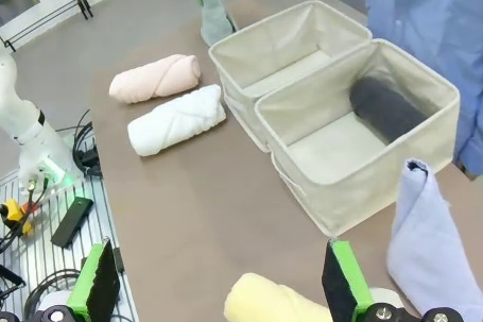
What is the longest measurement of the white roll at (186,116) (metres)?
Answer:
0.203 metres.
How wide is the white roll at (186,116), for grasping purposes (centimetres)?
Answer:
Probably around 8.5 centimetres.
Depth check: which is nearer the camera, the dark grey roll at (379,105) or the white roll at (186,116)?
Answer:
It's the dark grey roll.
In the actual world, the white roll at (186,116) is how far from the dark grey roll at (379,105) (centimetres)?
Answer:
Around 38.2 centimetres.
